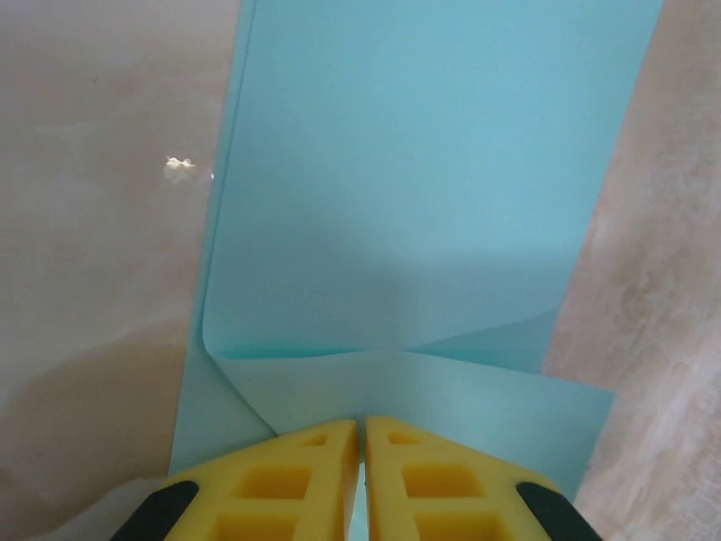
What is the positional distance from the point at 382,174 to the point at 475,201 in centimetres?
2.6

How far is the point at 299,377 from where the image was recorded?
8.4 cm

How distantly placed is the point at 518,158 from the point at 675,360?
14.0cm

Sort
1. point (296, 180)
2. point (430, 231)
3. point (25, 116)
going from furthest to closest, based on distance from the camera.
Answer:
point (430, 231) → point (296, 180) → point (25, 116)

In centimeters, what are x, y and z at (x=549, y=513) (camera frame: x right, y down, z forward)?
(2.5, 3.1, 5.6)

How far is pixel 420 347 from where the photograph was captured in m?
0.100

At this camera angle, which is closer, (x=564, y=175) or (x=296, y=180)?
(x=296, y=180)

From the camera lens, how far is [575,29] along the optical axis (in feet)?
0.315

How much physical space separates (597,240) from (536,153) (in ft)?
0.125

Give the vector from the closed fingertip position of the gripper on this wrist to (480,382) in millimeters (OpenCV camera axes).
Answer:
(32, -6, 20)

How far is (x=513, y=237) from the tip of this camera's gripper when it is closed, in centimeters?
5.9

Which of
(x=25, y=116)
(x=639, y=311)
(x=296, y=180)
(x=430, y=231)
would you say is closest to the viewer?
(x=25, y=116)

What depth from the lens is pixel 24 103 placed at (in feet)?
0.165

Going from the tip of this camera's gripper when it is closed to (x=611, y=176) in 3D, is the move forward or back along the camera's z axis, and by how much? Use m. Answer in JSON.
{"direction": "forward", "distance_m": 0.025}

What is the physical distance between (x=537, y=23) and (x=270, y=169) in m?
0.065

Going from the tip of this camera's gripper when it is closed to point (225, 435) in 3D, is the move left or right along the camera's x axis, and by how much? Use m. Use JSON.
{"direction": "left", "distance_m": 0.023}

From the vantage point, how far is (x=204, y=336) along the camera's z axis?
0.070 m

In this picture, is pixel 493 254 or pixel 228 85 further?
pixel 493 254

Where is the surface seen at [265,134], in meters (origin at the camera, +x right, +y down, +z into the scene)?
(-0.013, -0.021, 0.067)

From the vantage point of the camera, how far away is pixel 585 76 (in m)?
0.103

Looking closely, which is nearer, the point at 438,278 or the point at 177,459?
the point at 177,459

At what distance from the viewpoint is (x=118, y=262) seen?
0.198 feet

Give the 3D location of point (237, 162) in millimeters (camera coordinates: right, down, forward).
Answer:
(-17, -17, 66)

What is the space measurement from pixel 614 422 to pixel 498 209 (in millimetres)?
115

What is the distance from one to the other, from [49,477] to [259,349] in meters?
0.035

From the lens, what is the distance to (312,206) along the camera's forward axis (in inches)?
3.00

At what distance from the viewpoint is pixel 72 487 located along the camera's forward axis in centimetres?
6.5
